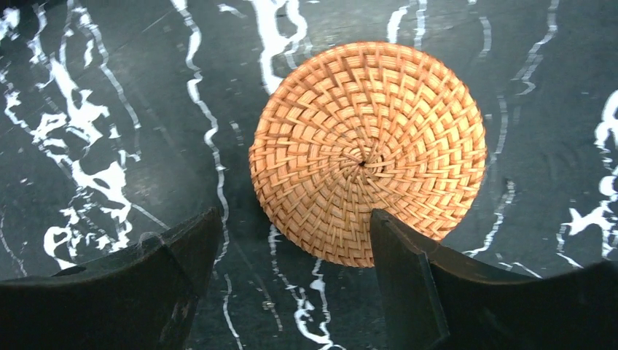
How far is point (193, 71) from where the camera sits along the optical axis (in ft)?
0.470

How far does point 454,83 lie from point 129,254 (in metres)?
0.136

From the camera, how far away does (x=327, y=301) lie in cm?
17.8

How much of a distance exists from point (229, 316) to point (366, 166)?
120mm

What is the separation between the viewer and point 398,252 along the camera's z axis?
10.5 cm

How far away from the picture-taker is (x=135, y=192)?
164 mm

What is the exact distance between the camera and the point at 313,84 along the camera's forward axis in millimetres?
139

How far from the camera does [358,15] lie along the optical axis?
0.132 m

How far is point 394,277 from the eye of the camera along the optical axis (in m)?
0.109

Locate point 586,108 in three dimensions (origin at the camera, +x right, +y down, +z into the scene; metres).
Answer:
(0.122, -0.031, 0.138)

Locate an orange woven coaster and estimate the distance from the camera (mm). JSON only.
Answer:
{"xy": [368, 149], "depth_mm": 143}

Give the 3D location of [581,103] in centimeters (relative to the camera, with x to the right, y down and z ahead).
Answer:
(11.9, -3.3, 13.7)

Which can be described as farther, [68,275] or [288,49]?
[288,49]

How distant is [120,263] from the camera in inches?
3.18

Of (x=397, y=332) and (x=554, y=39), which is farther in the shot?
(x=554, y=39)

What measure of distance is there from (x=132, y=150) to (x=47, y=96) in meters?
0.047

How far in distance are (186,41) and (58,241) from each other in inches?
5.31

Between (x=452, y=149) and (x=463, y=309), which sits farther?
(x=452, y=149)
